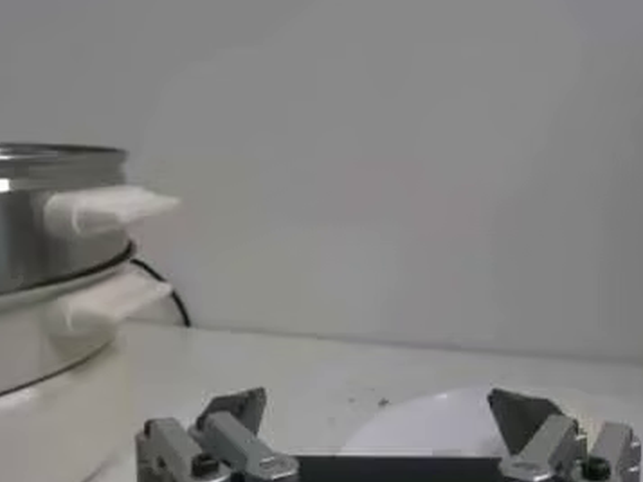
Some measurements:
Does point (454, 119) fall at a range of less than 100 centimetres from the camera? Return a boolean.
true
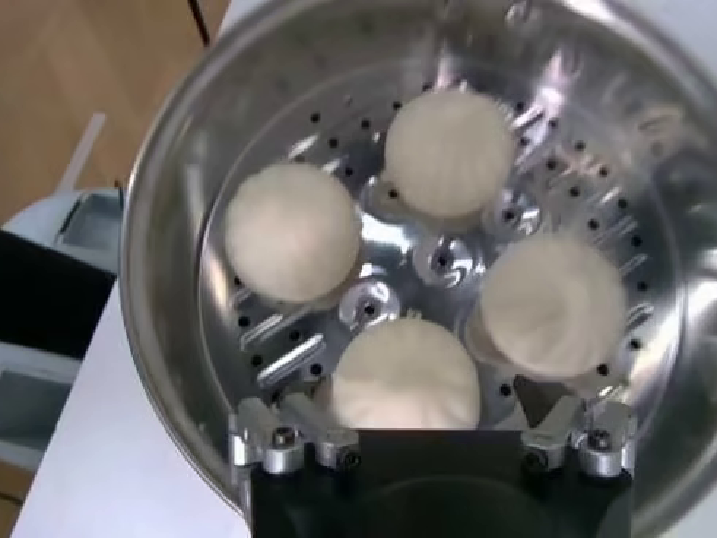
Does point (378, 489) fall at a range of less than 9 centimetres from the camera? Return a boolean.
false
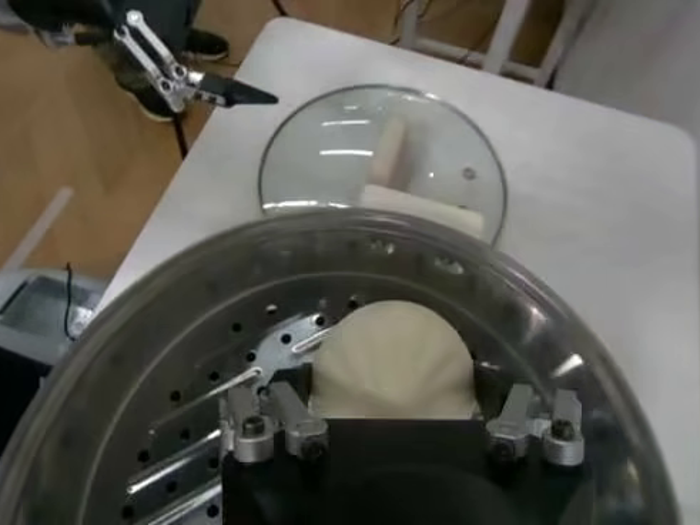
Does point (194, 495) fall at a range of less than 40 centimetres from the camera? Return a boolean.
true
